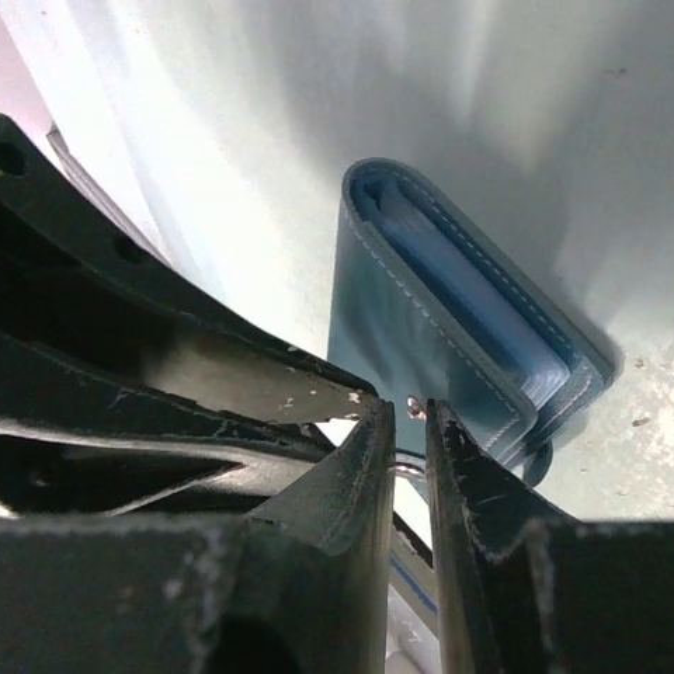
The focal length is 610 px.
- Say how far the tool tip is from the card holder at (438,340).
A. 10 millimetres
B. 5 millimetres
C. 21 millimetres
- C.
